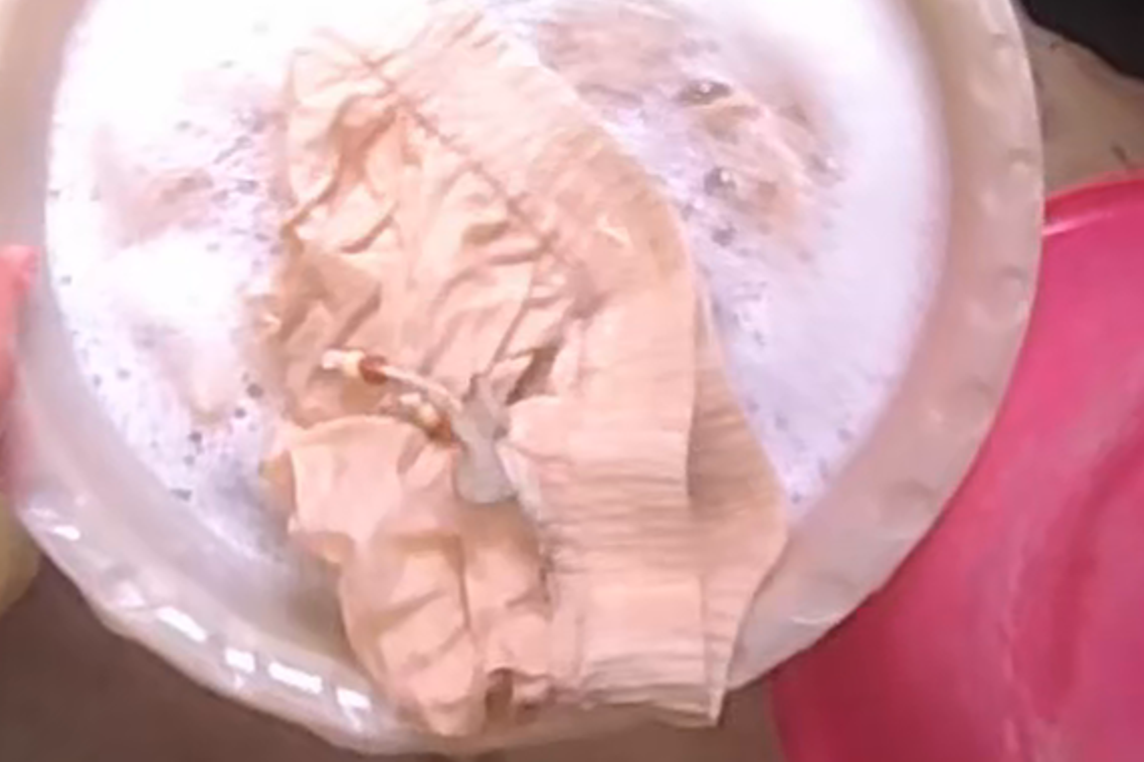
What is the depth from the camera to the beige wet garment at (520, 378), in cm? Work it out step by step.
Edge pixels: (441, 10), (704, 725)
Actual span parallel to the image plane ≈ 25.1 cm
Apparent span = √((704 − 441)² + (725 − 10)²) = 762 px
Focal length ≈ 1580 px
Depth = focal length × actual span / apparent span = 1580 × 25.1 / 762 = 52.0 cm
